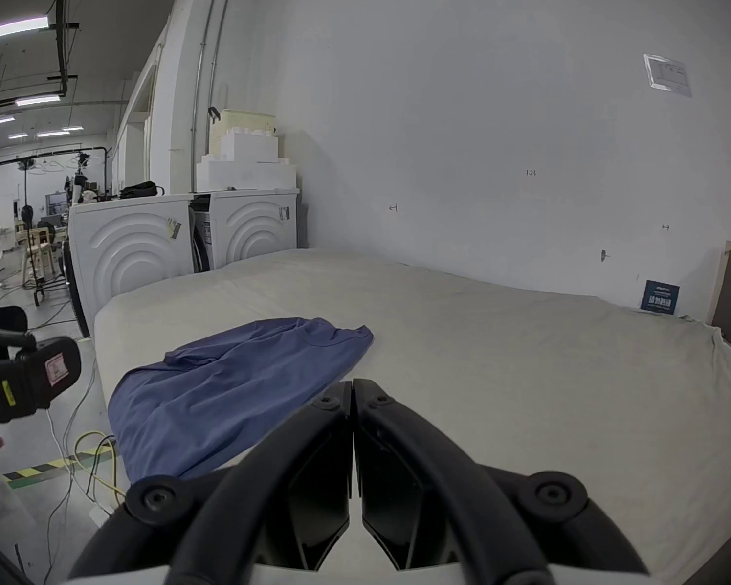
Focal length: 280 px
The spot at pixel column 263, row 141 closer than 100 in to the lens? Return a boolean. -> True
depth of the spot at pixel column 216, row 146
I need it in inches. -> 52.5
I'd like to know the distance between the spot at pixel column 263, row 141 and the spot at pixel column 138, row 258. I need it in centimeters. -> 89.1
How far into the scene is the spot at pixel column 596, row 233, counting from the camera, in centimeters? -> 81.3
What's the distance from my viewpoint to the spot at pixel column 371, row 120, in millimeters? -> 1249
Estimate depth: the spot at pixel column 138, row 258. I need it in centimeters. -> 88.4
